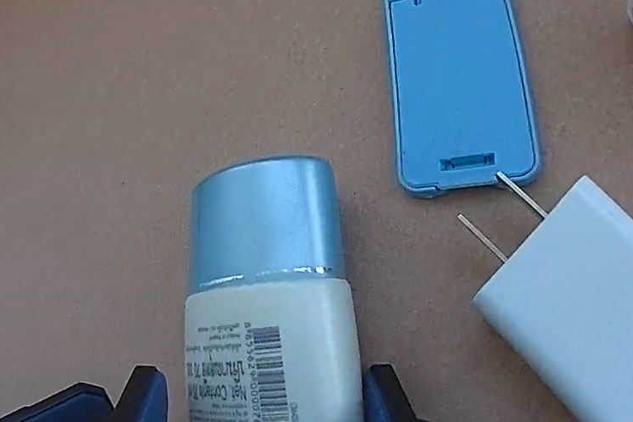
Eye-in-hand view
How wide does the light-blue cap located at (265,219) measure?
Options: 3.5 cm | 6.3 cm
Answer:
3.5 cm
